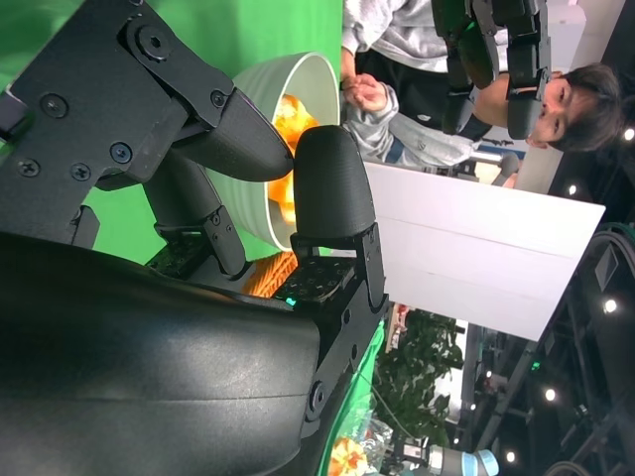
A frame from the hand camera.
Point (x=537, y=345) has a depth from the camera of four hundred eighty-seven centimetres.
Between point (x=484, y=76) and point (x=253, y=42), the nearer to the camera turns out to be point (x=484, y=76).
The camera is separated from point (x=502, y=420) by five hundred fifty-two centimetres.
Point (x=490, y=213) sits two hundred twenty-five centimetres from the camera.
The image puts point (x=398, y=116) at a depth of one hundred five centimetres.
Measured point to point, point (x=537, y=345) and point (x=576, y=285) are ninety-five centimetres apart.
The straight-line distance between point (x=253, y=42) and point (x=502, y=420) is six hundred forty-four centimetres.
